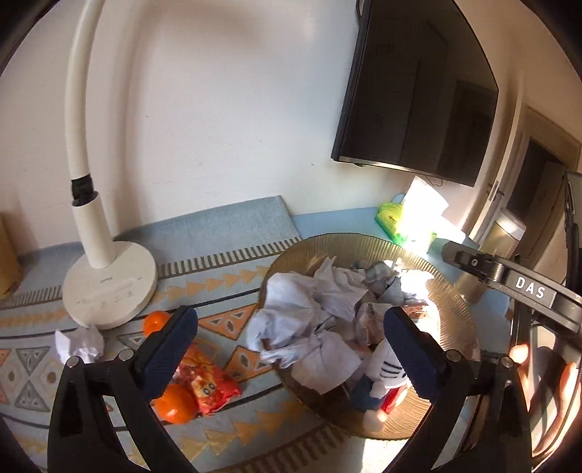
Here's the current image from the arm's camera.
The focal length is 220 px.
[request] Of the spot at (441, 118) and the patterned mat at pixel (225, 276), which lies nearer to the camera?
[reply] The patterned mat at pixel (225, 276).
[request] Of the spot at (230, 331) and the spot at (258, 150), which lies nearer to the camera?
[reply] The spot at (230, 331).
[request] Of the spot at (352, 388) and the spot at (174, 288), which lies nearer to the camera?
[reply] The spot at (352, 388).
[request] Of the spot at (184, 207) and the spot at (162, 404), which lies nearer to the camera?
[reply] The spot at (162, 404).
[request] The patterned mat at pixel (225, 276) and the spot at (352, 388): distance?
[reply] 220mm.
